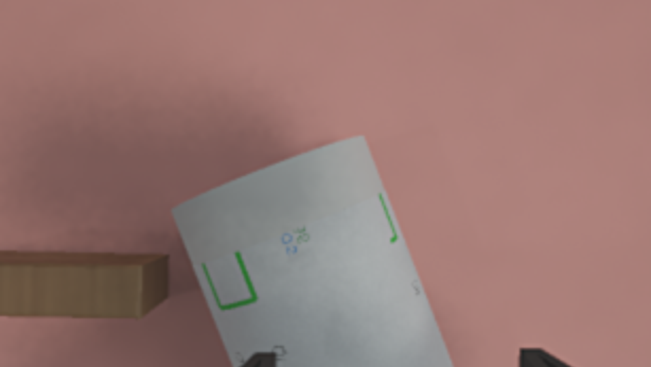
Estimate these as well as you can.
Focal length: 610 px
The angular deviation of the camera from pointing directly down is 4°.
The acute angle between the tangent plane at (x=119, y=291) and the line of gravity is 90°.
